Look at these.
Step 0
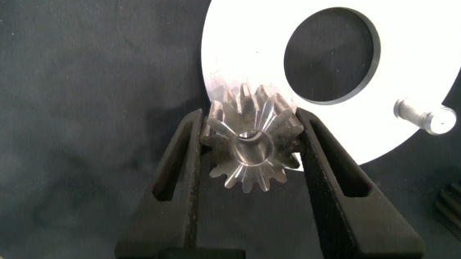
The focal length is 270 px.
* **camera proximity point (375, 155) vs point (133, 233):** point (133, 233)
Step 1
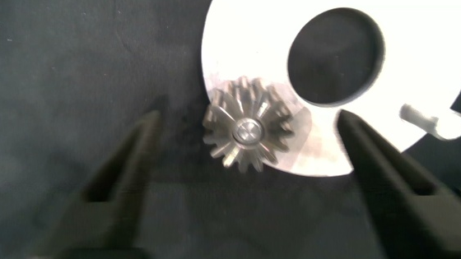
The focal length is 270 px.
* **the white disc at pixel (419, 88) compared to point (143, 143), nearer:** point (143, 143)
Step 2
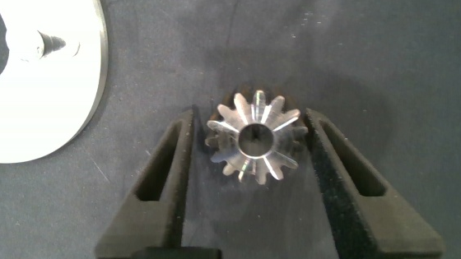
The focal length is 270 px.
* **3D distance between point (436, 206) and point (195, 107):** 137 millimetres
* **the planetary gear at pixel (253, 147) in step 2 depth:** 110 millimetres
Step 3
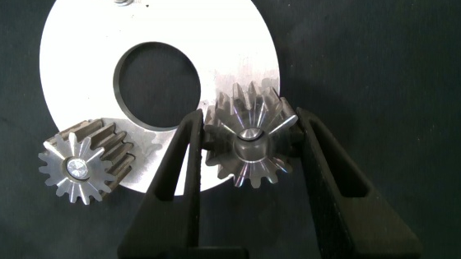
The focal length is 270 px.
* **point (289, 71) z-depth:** 150 millimetres
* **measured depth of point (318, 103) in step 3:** 154 millimetres
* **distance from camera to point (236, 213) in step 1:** 181 millimetres
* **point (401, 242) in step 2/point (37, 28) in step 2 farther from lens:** point (37, 28) in step 2
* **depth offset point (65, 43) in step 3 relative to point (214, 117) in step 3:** 33 millimetres
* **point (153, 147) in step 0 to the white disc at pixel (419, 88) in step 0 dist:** 156 millimetres
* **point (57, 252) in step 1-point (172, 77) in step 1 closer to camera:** point (57, 252) in step 1
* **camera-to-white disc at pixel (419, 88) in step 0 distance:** 145 millimetres
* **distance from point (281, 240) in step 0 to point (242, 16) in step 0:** 154 millimetres
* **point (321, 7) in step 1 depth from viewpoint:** 125 millimetres
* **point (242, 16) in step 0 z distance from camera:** 130 millimetres
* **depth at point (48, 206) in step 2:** 162 millimetres
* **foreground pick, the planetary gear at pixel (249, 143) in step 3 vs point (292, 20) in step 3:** the planetary gear at pixel (249, 143) in step 3
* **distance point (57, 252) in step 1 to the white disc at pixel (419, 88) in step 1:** 169 millimetres
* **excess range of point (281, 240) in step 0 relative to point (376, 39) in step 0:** 57 millimetres
